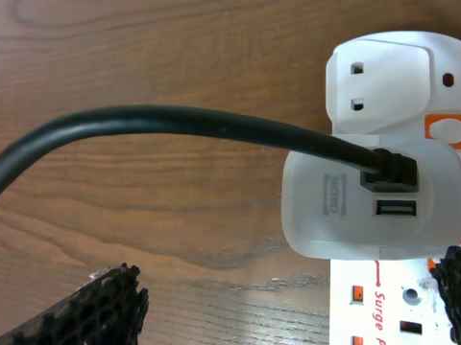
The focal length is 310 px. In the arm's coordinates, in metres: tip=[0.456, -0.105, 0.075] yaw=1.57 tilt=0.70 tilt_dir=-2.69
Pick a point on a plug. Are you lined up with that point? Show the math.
Plug: pixel (347, 221)
Spot straight below the gripper: (330, 260)
Offset right in the picture ≈ 0.019 m
Offset up in the picture ≈ 0.019 m
Picture right, in the arm's axes = (cos(yaw), sin(yaw)) = (cos(1.57), sin(1.57)) = (0.001, 1.000)
Picture up, in the arm's axes = (-sin(yaw), cos(yaw)) = (-1.000, 0.001)
Move = offset right · picture right + offset up · picture up = 0.019 · (0.001, 1.000) + 0.019 · (-1.000, 0.001) = (-0.019, 0.019) m
Goal = tip + move = (0.456, -0.105) + (-0.019, 0.019) = (0.437, -0.086) m
Length of the move = √((-0.019)² + 0.019²) = 0.027 m
Lined up (within 0.02 m)? 0.027 ≥ 0.02, so no
